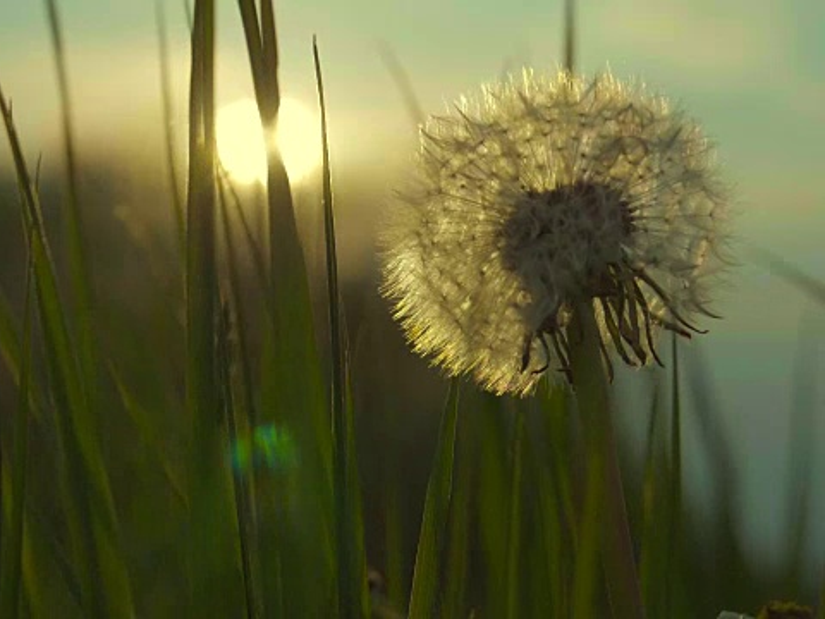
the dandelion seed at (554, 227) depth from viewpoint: 287 millimeters
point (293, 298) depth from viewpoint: 266 millimeters
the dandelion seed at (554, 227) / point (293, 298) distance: 40 millimeters
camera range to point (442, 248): 300 millimeters
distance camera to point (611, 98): 298 millimeters
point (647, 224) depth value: 294 millimeters
